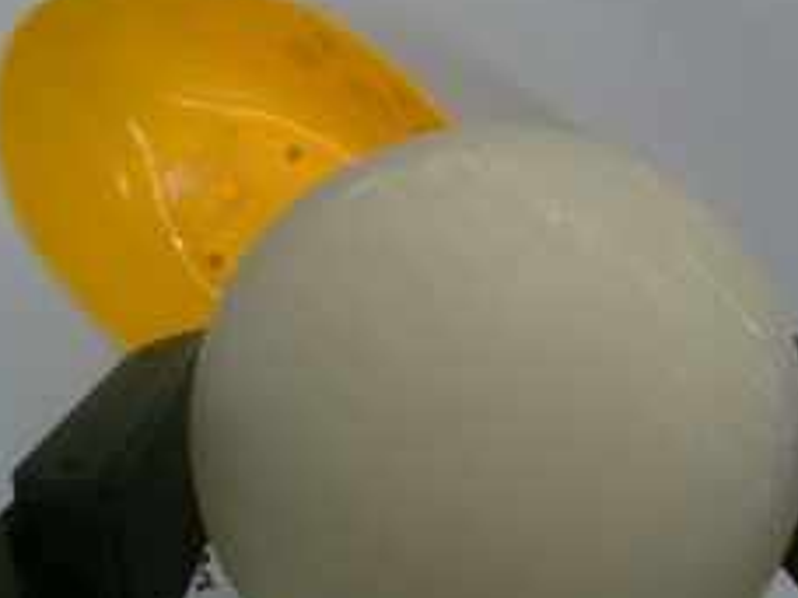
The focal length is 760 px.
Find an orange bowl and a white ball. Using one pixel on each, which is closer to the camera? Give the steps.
Orange bowl: pixel (187, 145), depth ~ 18.0 cm
White ball: pixel (495, 435), depth ~ 7.6 cm
Comparison: 7.6 < 18.0
Closer: white ball
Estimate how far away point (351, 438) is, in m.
0.078
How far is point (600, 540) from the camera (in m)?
0.077
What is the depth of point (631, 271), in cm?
7.5
